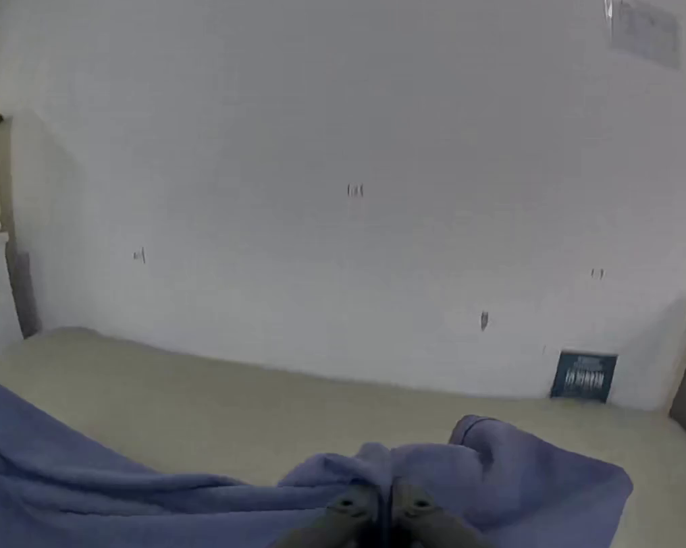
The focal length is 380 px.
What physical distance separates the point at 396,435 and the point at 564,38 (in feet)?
3.20

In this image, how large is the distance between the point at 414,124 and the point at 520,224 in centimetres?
33.5

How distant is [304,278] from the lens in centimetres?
95.4

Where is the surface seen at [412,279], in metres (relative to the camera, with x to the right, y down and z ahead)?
(0.164, 0.011, 0.902)

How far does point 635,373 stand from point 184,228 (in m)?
1.31

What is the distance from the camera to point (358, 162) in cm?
86.3

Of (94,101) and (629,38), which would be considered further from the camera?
(94,101)

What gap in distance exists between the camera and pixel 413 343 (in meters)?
0.94

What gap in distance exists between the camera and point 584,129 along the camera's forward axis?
2.403 feet

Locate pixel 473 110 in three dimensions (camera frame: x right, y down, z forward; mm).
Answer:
(281, -373, 781)

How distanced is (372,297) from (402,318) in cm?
9.0

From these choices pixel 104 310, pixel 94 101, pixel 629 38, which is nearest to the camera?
pixel 629 38

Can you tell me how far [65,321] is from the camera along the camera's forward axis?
119.6 cm

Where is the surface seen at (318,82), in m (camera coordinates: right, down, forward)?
(-0.066, -0.448, 0.836)

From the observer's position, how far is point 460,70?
30.14 inches

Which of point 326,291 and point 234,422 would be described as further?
point 326,291

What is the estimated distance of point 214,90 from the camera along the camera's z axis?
889 mm

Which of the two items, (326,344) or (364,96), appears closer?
(364,96)

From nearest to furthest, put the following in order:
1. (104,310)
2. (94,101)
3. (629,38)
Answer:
(629,38) < (94,101) < (104,310)

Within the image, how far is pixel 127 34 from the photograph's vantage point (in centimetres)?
89.5

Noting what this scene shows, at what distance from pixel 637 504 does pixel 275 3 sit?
4.375ft

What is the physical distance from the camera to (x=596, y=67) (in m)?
0.69

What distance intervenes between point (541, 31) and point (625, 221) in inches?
19.67
